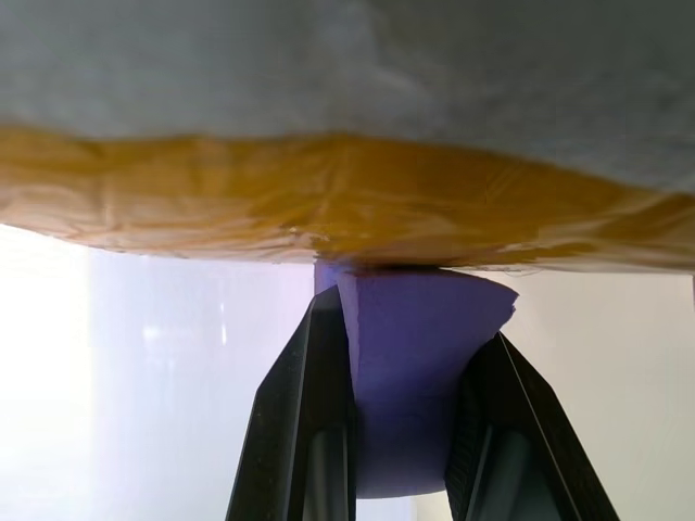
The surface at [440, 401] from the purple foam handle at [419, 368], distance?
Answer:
0.008 m
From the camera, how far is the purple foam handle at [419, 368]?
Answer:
0.066 m
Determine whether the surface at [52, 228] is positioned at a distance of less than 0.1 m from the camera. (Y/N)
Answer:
Y
